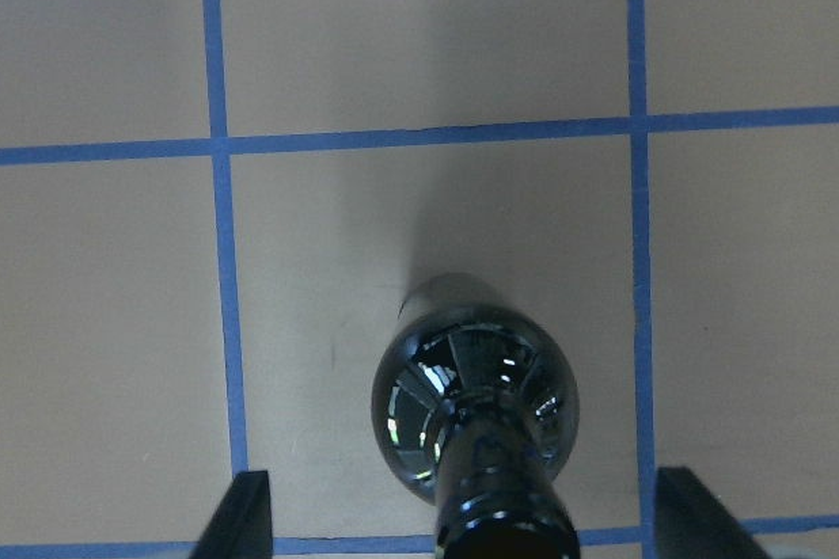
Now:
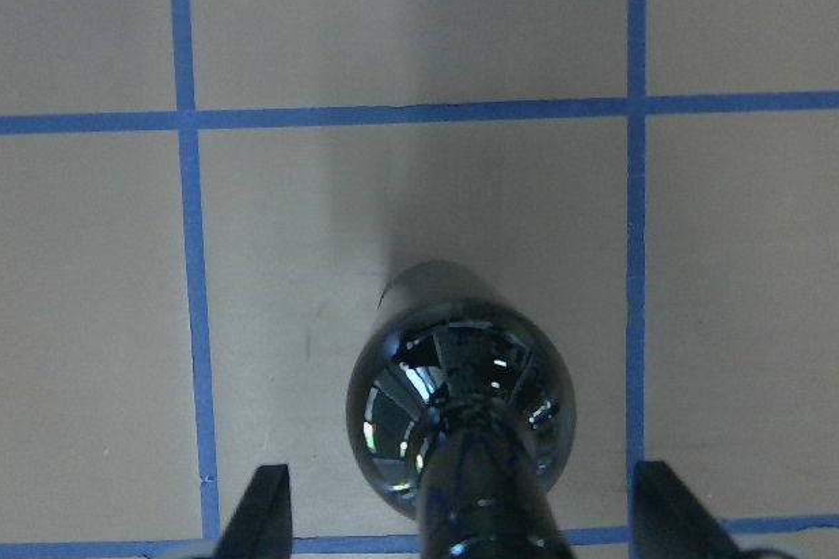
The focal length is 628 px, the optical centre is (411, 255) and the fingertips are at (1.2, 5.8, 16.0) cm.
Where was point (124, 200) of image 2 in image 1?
[160, 222]
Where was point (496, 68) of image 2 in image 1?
[505, 91]
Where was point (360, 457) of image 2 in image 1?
[385, 450]
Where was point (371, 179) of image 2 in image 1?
[391, 198]
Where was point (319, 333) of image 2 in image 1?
[344, 342]
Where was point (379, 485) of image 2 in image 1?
[403, 474]
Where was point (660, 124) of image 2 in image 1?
[661, 141]
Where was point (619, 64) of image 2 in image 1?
[622, 85]
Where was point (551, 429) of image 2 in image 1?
[556, 422]
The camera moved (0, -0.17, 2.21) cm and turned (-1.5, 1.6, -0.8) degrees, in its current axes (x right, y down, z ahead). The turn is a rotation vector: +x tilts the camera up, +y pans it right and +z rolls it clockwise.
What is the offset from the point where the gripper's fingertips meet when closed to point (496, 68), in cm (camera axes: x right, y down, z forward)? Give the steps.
Same point in image 1: (505, 91)
Lens distortion: small
With the camera's turn undone = (505, 91) rotated by (1.5, -1.6, 0.8) degrees = (490, 75)
Shift in y = 75 - 68 = 7 px, too small to triangulate
Depth ≈ 33.3 cm
Right of the camera = (x - centre x) · depth / focal length = (496 - 411) · 33.3 / 628 = 4.5 cm
Down from the camera = (y - centre y) · depth / focal length = (68 - 255) · 33.3 / 628 = -9.9 cm
From the fingertips = (right, down, depth) - fingertips = (4.5, -9.9, 33.3) - (1.2, 5.8, 16.0) = (3.3, -15.7, 17.3) cm
Between the fingers? no
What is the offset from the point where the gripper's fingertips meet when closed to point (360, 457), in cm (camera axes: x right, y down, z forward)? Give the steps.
Same point in image 1: (385, 450)
Lens distortion: small
With the camera's turn undone = (385, 450) rotated by (1.5, -1.6, 0.8) degrees = (365, 432)
Shift in y = 432 - 457 = -25 px
Pixels from centre = 432 - 255 = 177 px
Depth = (focal length · move down - pixels from centre · move ahead) / shift = (628 · (-0.17) - 177 · 2.21) / (-25) = (-106.76 - 391.17) / (-25) = -497.93 / (-25) = 19.9 cm
Right of the camera = (x - centre x) · depth / focal length = (360 - 411) · 19.9 / 628 = -1.6 cm
Down from the camera = (y - centre y) · depth / focal length = (457 - 255) · 19.9 / 628 = 6.4 cm
From the fingertips = (right, down, depth) - fingertips = (-1.6, 6.4, 19.9) - (1.2, 5.8, 16.0) = (-2.8, 0.6, 3.9) cm
Between the fingers? no
